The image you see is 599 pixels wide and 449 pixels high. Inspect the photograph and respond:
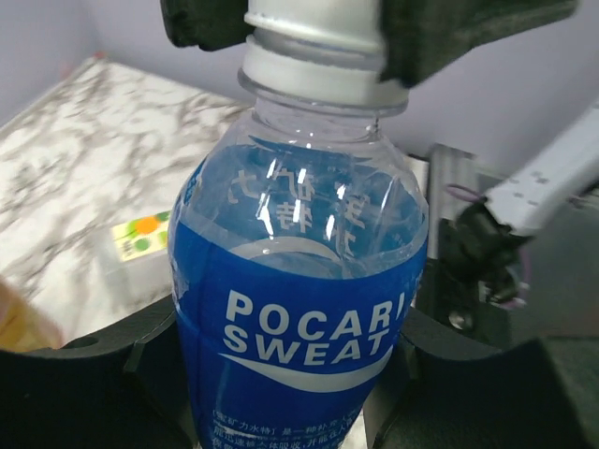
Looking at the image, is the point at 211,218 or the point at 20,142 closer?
the point at 211,218

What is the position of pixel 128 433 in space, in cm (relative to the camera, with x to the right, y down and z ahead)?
(-3.3, 3.9, 7.0)

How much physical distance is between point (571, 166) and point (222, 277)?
45.0 cm

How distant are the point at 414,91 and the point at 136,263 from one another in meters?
0.572

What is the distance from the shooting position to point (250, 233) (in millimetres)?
64

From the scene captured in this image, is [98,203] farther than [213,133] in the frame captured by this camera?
No

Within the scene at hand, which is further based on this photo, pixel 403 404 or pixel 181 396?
pixel 181 396

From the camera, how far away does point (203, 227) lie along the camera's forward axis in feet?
0.222

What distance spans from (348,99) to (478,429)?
0.053 m

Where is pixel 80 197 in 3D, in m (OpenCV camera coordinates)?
(-0.335, -0.047, 0.547)

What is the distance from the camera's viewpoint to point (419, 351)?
0.226ft

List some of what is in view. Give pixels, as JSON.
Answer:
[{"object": "blue-labelled clear plastic bottle", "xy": [301, 309]}]

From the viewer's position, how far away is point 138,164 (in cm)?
60.6

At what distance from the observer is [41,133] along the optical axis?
24.02 inches

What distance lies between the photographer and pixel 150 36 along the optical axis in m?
0.742

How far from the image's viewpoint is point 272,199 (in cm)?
6.6

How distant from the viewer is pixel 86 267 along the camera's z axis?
48.4 centimetres

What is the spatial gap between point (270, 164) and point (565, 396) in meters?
0.055
